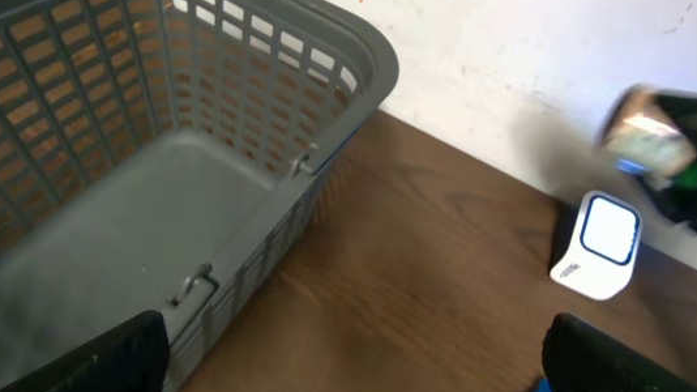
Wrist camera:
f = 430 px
Is pixel (x=43, y=113) less than 0.27 m out from the lens? nope
From where this photo was taken, how far away is pixel (x=287, y=106)? A rough figure will do. 0.46 m
What distance separates pixel (x=82, y=28) from the camera? A rough figure will do. 0.40 m
the camera and pixel (x=334, y=101) more than 0.7 m apart? nope
which is nearer, pixel (x=235, y=293) or pixel (x=333, y=111) pixel (x=235, y=293)
How much distance separates the camera from pixel (x=332, y=54)? A rough figure will do. 0.39 m
